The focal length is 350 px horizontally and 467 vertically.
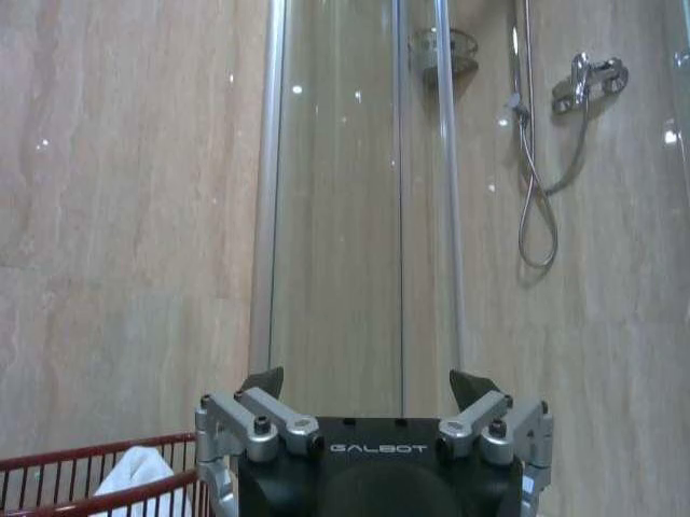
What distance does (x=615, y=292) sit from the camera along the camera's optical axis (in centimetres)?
110.0

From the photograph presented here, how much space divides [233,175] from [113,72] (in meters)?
0.274

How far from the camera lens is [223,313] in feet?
2.607

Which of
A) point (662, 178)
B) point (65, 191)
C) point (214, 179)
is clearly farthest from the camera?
point (662, 178)

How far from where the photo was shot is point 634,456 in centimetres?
101.6

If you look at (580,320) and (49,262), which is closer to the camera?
(49,262)

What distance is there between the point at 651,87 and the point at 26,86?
1.605 meters

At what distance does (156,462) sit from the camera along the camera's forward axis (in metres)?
0.578

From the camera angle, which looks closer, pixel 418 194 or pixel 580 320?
pixel 418 194

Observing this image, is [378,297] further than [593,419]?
No

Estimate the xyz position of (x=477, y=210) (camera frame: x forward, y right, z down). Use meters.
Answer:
(1.406, 0.506, -0.155)

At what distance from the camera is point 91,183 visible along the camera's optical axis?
64.4 cm

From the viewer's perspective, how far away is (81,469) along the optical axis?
0.569 m

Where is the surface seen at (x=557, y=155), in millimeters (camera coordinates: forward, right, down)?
(1256, 745, -288)

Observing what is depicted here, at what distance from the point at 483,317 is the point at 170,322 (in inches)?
42.02

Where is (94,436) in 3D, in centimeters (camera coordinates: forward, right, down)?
(60.6, -44.9, 22.9)

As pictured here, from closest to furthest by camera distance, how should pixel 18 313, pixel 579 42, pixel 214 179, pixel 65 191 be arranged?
pixel 18 313 < pixel 65 191 < pixel 214 179 < pixel 579 42

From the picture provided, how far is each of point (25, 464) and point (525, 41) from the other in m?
1.686

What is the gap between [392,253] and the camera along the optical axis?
0.650 metres

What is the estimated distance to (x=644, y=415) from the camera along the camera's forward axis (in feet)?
3.339

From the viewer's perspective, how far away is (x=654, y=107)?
1.098 meters

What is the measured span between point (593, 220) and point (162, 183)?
1281 millimetres

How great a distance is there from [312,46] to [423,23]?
1.074 ft
